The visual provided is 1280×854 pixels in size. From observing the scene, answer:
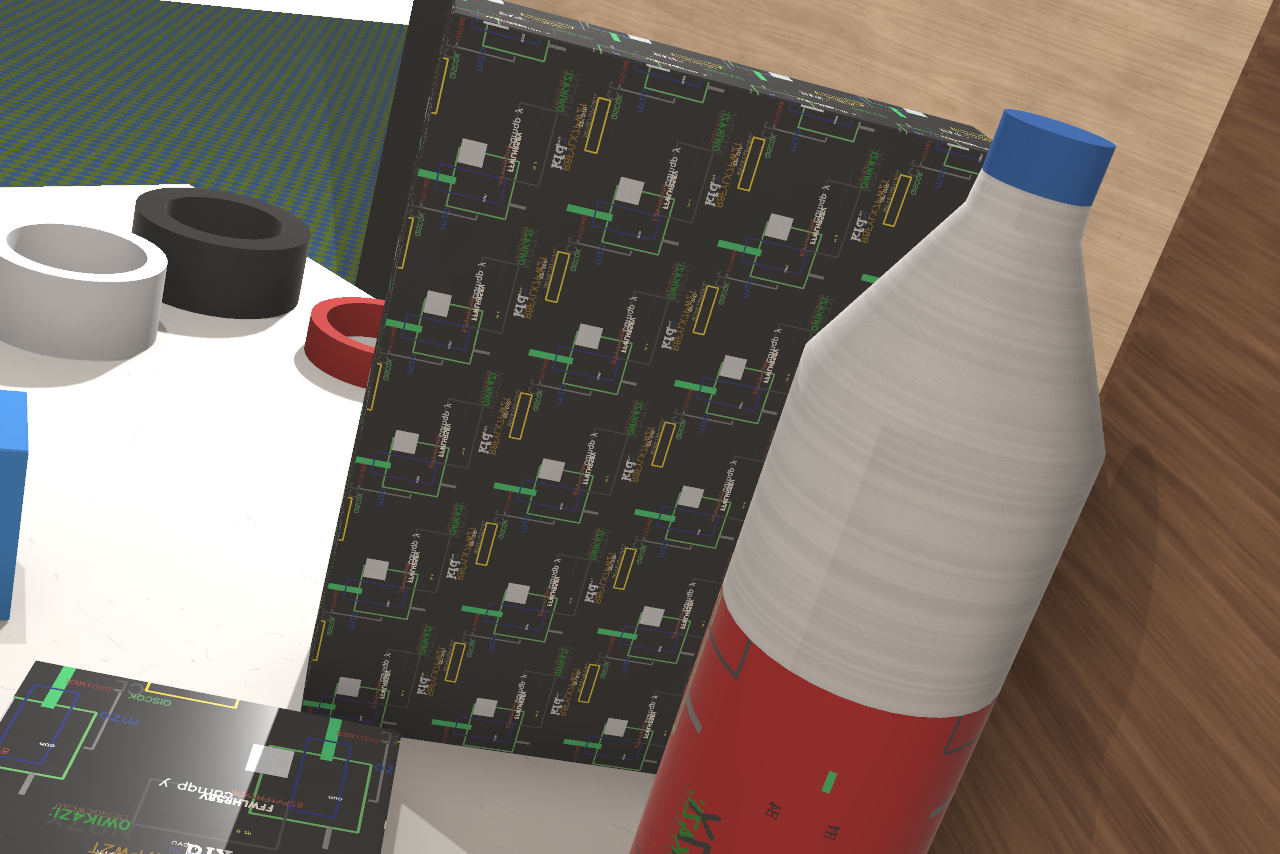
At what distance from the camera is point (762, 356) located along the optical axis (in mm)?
510

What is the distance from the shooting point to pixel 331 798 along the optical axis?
0.484 m

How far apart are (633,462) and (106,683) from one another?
0.681 ft

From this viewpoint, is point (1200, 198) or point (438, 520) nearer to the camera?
point (1200, 198)

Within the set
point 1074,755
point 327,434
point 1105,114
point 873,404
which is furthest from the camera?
point 1105,114

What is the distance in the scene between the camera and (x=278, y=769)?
490mm

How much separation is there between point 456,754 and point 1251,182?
14.38 inches

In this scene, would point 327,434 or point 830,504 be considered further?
point 327,434

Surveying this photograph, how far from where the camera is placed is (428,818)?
1.720 feet

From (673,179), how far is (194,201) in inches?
22.23

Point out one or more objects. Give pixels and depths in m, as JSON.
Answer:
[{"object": "box", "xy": [593, 372], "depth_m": 0.504}]

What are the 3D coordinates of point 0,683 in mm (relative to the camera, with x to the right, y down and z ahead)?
(-241, 97, 527)

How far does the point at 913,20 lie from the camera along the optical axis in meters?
1.054

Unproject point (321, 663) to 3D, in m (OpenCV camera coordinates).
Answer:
(-0.124, 0.092, 0.542)

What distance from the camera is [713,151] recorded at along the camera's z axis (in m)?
0.475

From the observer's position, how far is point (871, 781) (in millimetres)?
392

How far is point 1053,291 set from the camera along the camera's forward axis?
14.12 inches

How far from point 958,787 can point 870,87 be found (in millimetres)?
751
